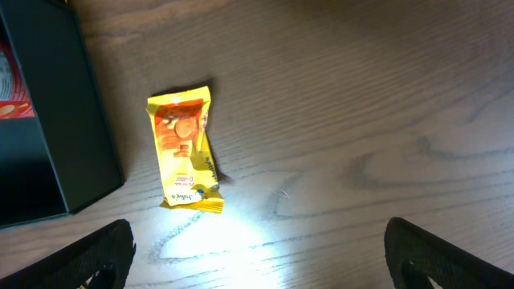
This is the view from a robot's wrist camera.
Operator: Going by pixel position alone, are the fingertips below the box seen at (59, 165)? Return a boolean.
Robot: True.
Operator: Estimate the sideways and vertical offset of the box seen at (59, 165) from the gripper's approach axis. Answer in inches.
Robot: Left by 5.8 in / down by 1.0 in.
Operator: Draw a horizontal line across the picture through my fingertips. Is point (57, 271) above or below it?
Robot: Below.
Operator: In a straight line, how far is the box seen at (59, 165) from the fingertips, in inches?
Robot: About 7.0 in.
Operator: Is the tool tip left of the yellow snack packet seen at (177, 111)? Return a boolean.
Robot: False
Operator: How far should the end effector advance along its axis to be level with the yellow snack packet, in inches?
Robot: About 6.4 in.
